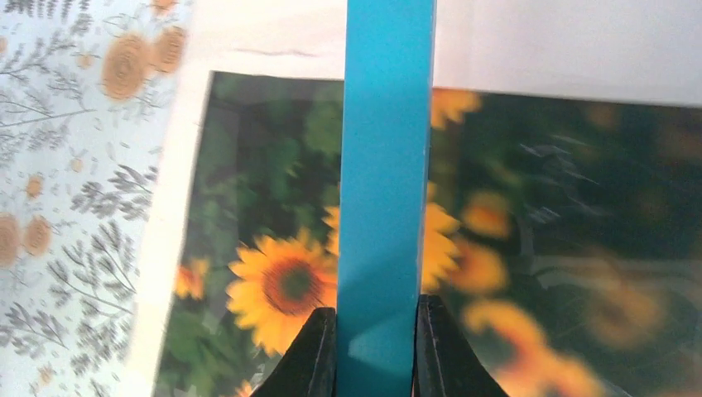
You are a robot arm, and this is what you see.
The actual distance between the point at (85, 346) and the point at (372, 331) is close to 24.3 cm.
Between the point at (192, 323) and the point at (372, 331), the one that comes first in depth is the point at (372, 331).
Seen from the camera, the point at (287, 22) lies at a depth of 19.3 cm.
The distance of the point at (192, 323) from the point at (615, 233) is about 20.8 cm.
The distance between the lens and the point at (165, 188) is 21.6 cm.
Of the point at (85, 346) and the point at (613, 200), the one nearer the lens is the point at (613, 200).
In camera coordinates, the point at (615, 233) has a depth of 13.2 cm.
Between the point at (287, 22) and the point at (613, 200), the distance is 17.6 cm.
